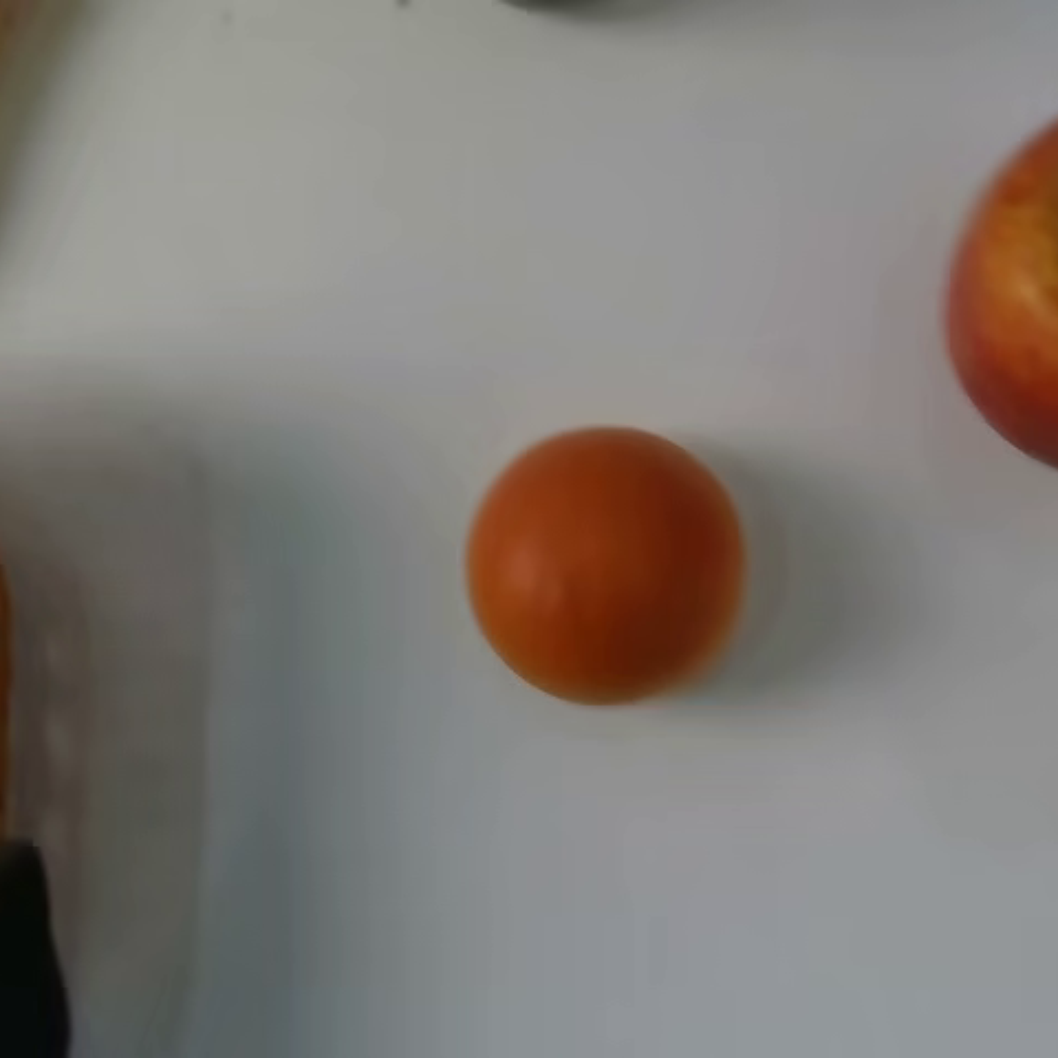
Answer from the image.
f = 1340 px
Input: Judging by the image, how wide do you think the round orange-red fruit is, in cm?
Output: 6.8 centimetres
